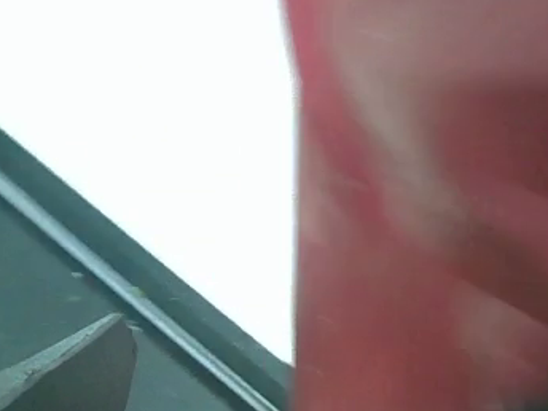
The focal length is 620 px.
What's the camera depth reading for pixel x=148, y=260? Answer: 29.0 centimetres
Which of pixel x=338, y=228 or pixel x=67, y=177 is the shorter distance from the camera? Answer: Pixel x=338, y=228
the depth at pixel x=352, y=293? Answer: 23.8 centimetres
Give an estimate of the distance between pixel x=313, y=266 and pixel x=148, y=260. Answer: 8.5 centimetres
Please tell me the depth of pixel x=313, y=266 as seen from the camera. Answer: 24.8 centimetres
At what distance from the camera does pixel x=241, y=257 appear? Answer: 26.6 centimetres
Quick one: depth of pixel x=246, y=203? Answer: 26.0 centimetres
